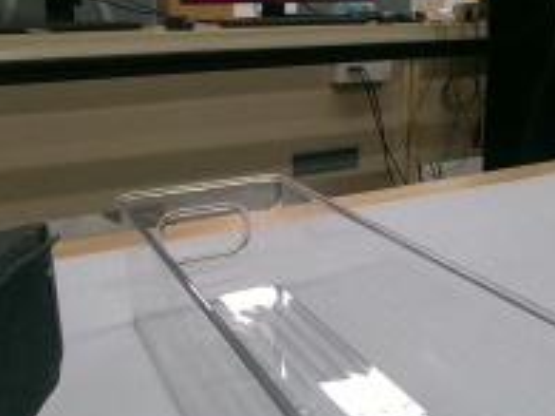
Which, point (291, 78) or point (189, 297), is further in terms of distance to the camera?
point (291, 78)

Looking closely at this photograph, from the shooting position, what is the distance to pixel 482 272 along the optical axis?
0.42 m

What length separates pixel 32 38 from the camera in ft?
4.50

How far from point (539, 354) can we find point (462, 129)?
1838mm

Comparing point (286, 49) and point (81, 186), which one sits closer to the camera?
point (286, 49)

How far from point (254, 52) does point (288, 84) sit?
414mm

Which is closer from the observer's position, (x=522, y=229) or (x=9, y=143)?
(x=522, y=229)

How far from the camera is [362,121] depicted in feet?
5.81

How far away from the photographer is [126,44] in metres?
1.43

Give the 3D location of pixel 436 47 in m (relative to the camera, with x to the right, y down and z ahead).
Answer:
(0.368, -0.371, 1.418)

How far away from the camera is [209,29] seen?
62.97 inches

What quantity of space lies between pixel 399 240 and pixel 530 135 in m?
1.54

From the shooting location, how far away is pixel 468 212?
528 mm

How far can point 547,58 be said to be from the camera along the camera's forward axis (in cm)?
159.5

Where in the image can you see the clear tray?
[362,403]

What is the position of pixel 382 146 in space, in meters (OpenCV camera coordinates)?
(0.312, -0.182, 1.828)

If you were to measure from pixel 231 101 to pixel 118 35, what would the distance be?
1.048 feet

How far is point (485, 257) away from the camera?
0.44m
